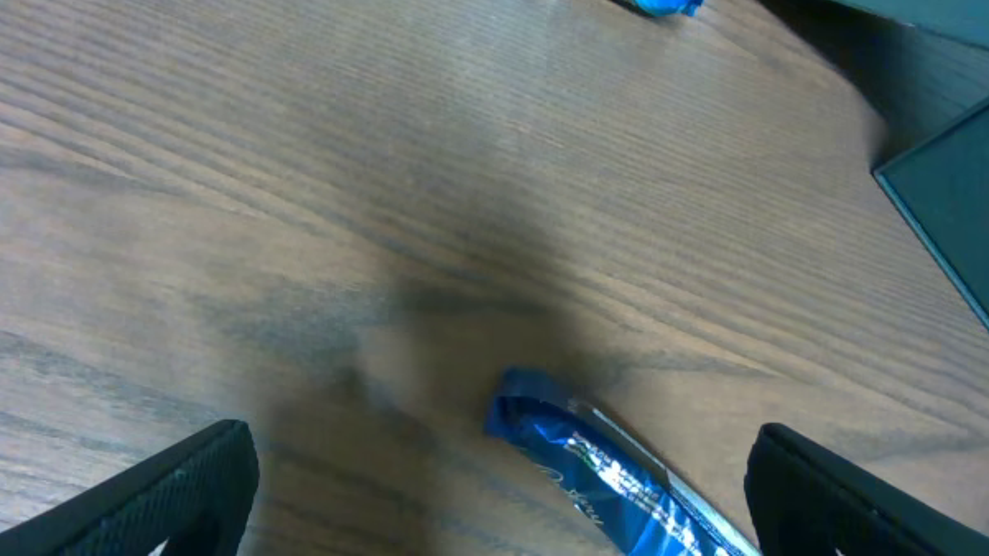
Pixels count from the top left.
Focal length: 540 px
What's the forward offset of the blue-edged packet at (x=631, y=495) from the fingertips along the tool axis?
About 2.2in along the axis.
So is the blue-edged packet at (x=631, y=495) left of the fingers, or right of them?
That's right.
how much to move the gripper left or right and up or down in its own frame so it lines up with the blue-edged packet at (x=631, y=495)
It's 1.8in to the right and 3.1in down in the gripper's frame.
